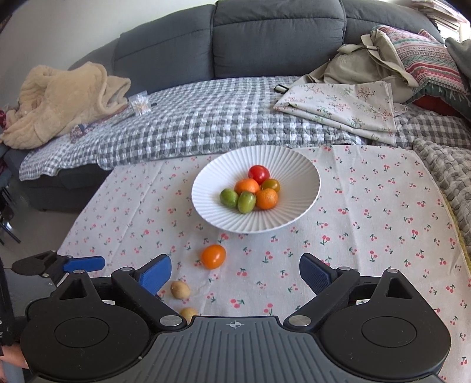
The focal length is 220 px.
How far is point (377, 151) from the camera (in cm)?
38.1
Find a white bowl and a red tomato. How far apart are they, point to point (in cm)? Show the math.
White bowl: pixel (298, 177), depth ~ 36.8 cm
Red tomato: pixel (257, 172), depth ~ 38.0 cm
Difference across the image ~ 7.0 cm
Depth difference = 38.0 - 36.8 = 1.2 cm
Total distance = sqrt(difference across the image**2 + depth difference**2) = sqrt(7.0**2 + 1.2**2) = 7.1 cm
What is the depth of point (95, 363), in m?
0.034
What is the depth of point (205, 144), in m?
0.505
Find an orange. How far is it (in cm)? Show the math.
Location: (267, 198)
Opposite edges: (256, 199), (277, 198)
Span in pixels = sqrt((277 - 256)**2 + (199 - 198)**2) = 21 px
True span ~ 3.3 cm
Distance from the camera = focal length * true span / span in pixels = 220 * 3.3 / 21 = 34.6 cm
